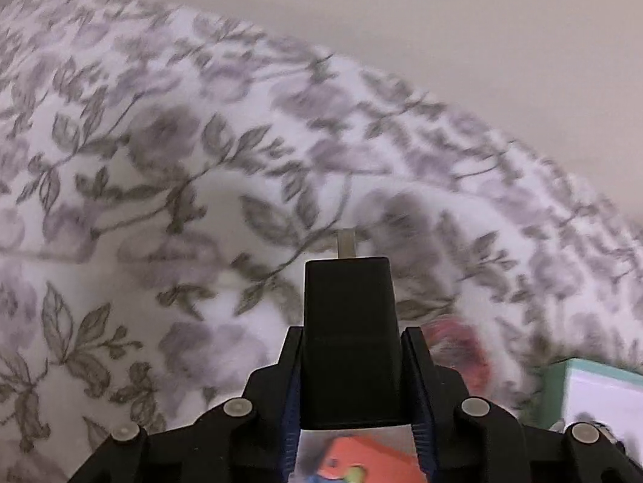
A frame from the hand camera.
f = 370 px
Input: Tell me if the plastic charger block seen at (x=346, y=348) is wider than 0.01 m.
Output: yes
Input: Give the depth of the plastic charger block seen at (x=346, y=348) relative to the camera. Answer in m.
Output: The camera is 0.102 m from the plastic charger block seen at (x=346, y=348).
